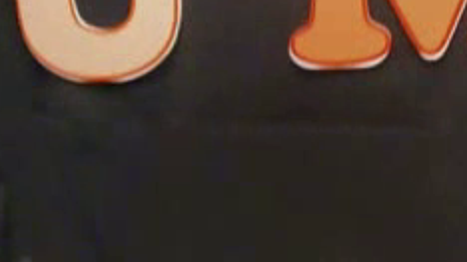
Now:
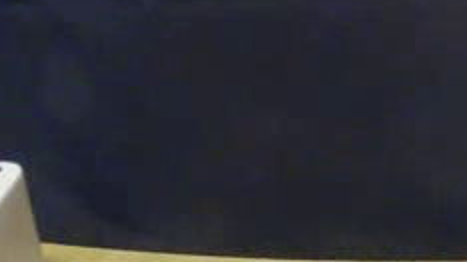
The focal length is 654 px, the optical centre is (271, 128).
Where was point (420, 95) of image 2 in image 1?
[443, 212]
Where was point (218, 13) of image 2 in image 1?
[249, 133]
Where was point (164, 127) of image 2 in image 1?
[196, 238]
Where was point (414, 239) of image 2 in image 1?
out of view
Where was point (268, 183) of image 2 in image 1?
out of view
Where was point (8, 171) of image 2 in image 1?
out of view
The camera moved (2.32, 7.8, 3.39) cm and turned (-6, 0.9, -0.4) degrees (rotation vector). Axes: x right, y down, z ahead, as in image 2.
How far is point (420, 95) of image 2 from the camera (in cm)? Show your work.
In image 1: (443, 212)
Lens distortion: too large to triangulate
Depth by eye ≈ 72.3 cm
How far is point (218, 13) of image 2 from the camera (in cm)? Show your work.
In image 1: (249, 133)
Lens distortion: too large to triangulate
Depth by eye ≈ 75.5 cm
